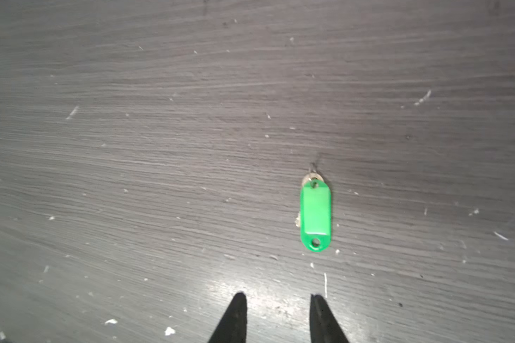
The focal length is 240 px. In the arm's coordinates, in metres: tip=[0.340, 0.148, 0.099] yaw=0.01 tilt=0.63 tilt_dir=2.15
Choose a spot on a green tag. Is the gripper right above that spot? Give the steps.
Green tag: pixel (315, 192)
Spot straight below the gripper: (317, 251)
Offset right in the picture ≈ -0.001 m
Offset up in the picture ≈ 0.040 m
Picture right, in the arm's axes = (cos(yaw), sin(yaw)) = (cos(0.01), sin(0.01)) = (1.000, 0.010)
Picture up, in the arm's axes = (-sin(yaw), cos(yaw)) = (-0.010, 1.000)
Move = offset right × picture right + offset up × picture up = -0.001 × (1.000, 0.010) + 0.040 × (-0.010, 1.000) = (-0.001, 0.040) m
Goal = tip + move = (0.340, 0.148) + (-0.001, 0.040) = (0.339, 0.188) m
Distance to move = √((-0.001)² + 0.040²) = 0.040 m
Lined up (within 0.02 m)? 0.040 ≥ 0.02, so no
